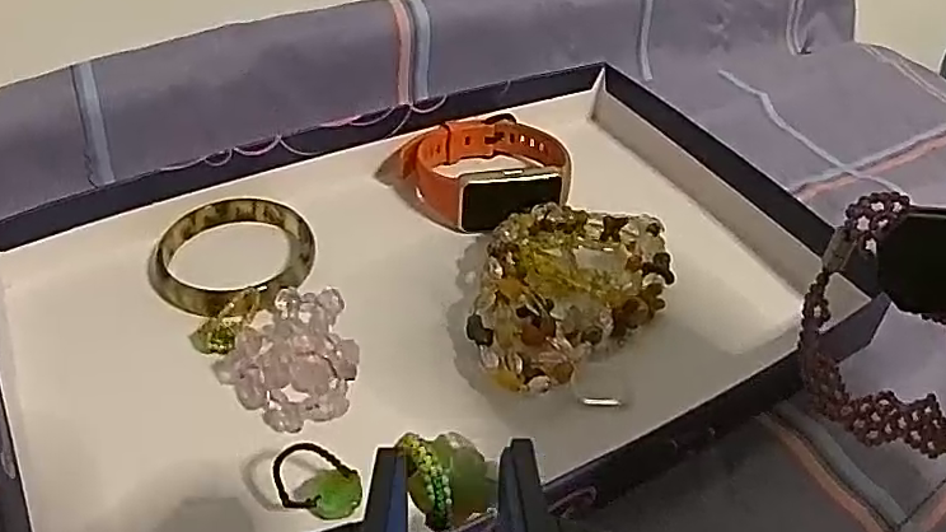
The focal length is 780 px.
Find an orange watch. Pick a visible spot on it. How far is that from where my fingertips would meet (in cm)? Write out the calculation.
Where the fingertips would meet: at (444, 480), depth: about 13.1 cm
Orange watch: at (506, 192), depth: about 30.5 cm
Forward = object depth - fingertip depth = 30.5 - 13.1 = 17.4 cm
Right of the fingertips: about 2.4 cm
Down from the fingertips: about -6.8 cm
Straight-line distance = sqrt(forward^2 + right^2 + down^2) = sqrt(17.4^2 + 2.4^2 + (-6.8)^2) = 18.8 cm
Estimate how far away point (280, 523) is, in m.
0.212
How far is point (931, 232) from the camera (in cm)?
12.5
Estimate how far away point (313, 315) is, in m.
0.270
